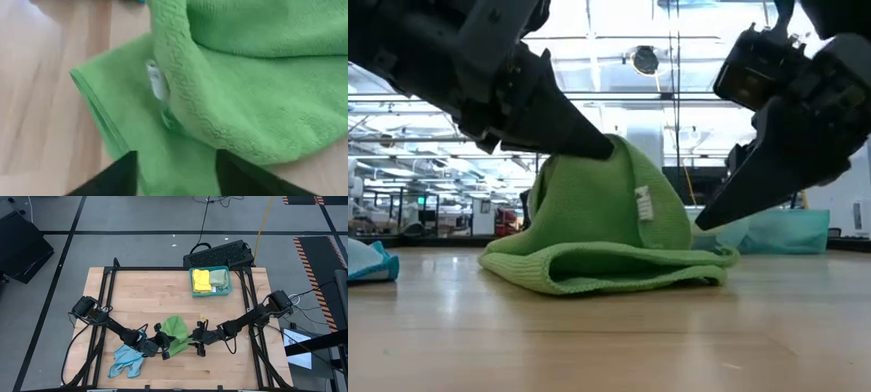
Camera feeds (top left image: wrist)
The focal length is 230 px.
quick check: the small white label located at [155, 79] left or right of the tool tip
To center on the small white label located at [155, 79], the arm must translate left.
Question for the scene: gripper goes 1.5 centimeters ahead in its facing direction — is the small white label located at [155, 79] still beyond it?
Yep
